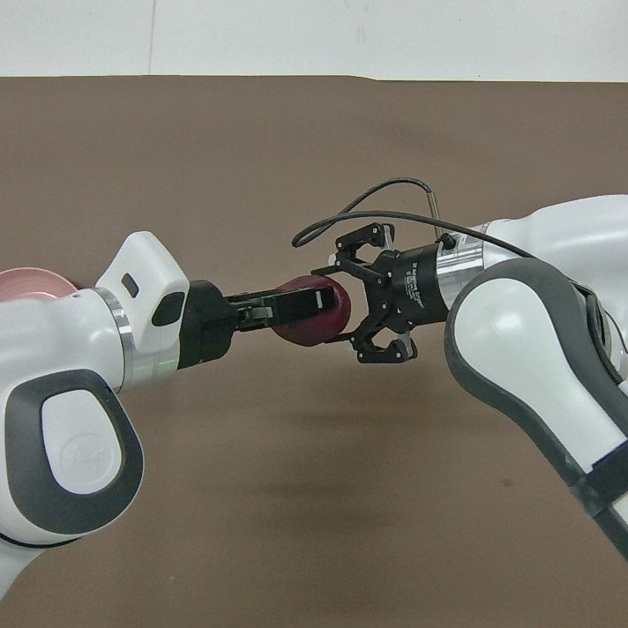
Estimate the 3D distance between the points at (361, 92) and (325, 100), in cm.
5.7
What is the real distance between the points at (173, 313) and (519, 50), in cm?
72.1
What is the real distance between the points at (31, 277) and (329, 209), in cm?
43.5
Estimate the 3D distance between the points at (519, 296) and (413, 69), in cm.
66.6
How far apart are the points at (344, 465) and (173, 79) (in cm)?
63.7
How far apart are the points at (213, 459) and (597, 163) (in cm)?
71.6
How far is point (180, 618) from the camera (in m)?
0.82
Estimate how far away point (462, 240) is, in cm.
53.0
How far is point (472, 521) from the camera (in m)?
0.84
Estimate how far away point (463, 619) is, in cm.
82.2
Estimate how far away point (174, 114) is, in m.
0.93
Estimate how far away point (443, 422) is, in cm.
85.8
